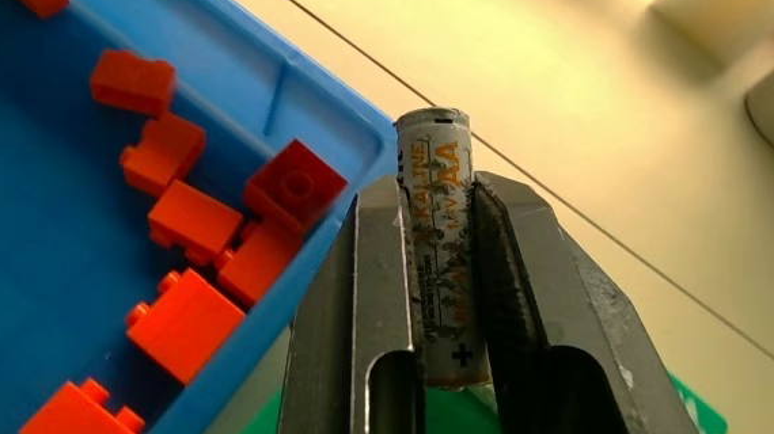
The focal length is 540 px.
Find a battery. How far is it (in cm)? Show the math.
Position in the image: (433, 136)
Opposite edges: (430, 109), (452, 389)
Size in pixels = sqrt((452 - 430)^2 + (389 - 109)^2) = 281 px
Actual size: about 4.8 cm
Distance from the camera = focal length * actual size / size in pixels = 540 * 4.8 / 281 = 9.2 cm
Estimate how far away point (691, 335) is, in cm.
27.7
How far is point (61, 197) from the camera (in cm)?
20.8
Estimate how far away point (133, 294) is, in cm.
19.8
